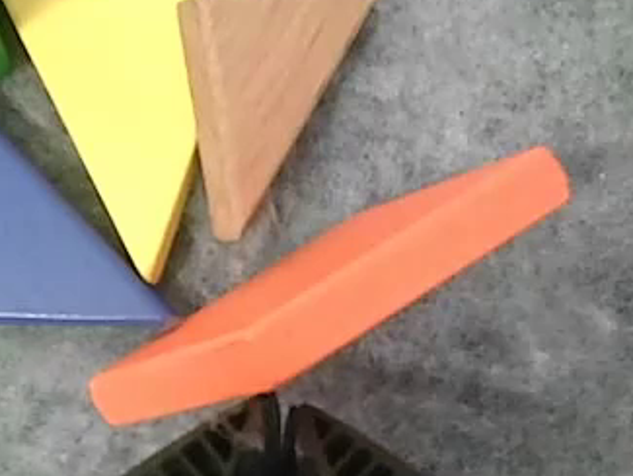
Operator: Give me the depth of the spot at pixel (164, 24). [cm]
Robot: 13.8
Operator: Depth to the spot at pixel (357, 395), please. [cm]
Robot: 13.4
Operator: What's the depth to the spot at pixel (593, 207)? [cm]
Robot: 13.8
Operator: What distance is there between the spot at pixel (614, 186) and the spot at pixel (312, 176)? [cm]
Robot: 4.7
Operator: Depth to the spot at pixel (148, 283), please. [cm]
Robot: 13.3
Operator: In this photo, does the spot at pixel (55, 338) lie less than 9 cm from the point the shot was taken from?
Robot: nope
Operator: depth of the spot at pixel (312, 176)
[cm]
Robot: 13.8
